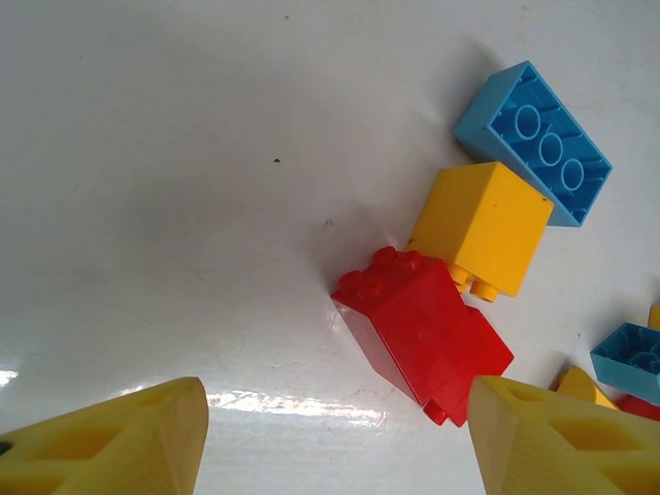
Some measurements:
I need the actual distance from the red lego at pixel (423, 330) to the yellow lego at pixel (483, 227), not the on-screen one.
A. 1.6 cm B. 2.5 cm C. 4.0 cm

C

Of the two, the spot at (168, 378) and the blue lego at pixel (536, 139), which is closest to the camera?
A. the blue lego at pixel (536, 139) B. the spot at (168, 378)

B

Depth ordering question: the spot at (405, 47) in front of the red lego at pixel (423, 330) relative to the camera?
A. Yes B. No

B

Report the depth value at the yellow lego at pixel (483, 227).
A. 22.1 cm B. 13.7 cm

B

